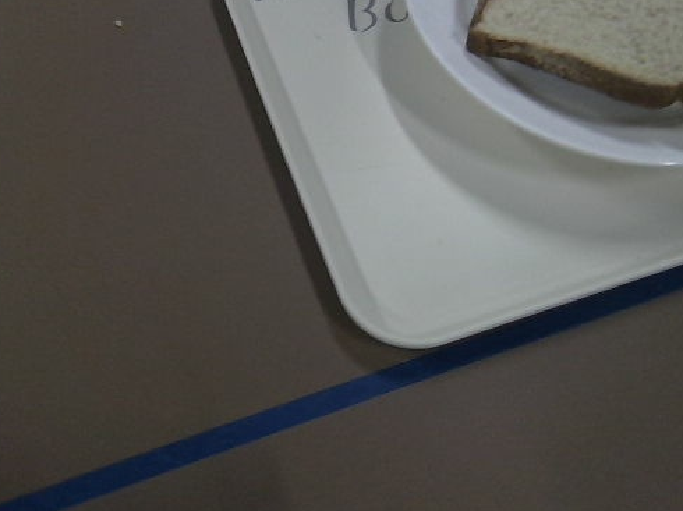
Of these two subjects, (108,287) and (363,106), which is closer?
(108,287)

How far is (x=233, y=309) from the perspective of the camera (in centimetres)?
28.3

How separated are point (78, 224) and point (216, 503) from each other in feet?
0.45

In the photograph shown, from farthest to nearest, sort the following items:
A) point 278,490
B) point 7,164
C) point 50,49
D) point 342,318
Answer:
point 50,49
point 7,164
point 342,318
point 278,490

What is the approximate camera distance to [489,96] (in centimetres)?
30.2

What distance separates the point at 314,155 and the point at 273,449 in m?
0.14

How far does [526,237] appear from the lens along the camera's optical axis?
0.997 ft

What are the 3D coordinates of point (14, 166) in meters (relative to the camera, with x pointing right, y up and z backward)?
(-0.156, 0.043, -0.306)

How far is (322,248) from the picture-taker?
28.5 centimetres

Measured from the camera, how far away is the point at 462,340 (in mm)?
282

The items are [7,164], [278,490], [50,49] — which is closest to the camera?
[278,490]

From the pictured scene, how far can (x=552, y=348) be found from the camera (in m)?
0.28

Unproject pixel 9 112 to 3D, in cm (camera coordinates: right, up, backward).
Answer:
(-16.5, 7.1, -31.8)

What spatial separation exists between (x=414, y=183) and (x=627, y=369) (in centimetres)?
12.6

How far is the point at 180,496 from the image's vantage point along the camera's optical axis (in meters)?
0.25

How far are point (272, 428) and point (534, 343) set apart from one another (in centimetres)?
11.8

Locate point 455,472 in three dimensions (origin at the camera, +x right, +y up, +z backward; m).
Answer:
(0.045, -0.086, -0.260)

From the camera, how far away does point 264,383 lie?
271 millimetres

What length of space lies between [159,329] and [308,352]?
6.5cm

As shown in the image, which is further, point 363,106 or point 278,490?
point 363,106

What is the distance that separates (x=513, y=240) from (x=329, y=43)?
0.477 feet

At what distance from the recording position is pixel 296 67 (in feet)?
1.11
